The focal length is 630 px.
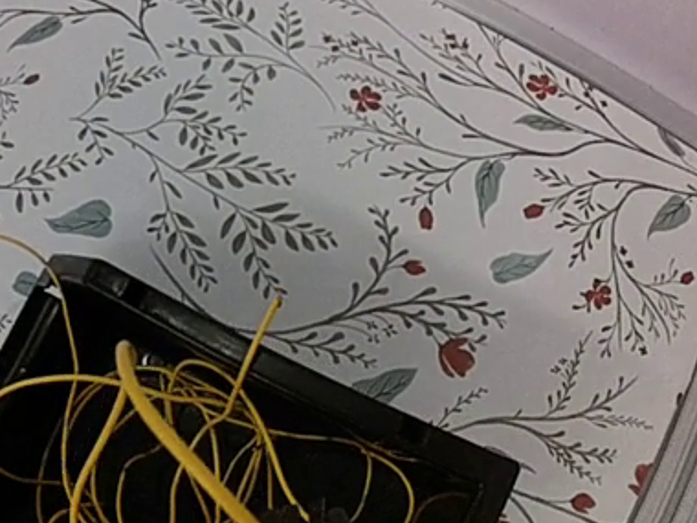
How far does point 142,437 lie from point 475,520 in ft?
0.439

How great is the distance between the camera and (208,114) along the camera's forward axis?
0.283 m

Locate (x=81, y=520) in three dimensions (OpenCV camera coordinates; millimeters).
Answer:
(-99, 101, 211)

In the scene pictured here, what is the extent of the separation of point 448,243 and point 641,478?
138 mm

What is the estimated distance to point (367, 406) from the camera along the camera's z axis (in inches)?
6.81

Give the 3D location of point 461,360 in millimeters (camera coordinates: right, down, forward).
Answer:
(47, 42, 258)

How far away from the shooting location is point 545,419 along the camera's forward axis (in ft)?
0.831

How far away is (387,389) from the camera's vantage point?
0.252m

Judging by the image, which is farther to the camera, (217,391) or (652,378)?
(652,378)

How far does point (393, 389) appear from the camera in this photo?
0.253m

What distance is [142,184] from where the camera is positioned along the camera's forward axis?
0.270 meters

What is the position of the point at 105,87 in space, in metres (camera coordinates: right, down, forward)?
(-0.119, -0.085, 0.284)

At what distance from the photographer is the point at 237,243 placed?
0.872ft

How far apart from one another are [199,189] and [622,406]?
213 mm

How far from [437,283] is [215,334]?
0.119m

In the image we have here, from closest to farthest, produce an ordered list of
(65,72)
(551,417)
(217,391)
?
(217,391) < (551,417) < (65,72)

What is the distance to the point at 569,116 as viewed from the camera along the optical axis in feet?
0.980

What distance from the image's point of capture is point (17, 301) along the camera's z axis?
24.9cm

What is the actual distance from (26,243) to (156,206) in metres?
0.064

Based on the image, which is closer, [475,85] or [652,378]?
[652,378]

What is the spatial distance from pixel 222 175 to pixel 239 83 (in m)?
0.049

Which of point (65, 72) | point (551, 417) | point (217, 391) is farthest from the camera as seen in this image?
point (65, 72)
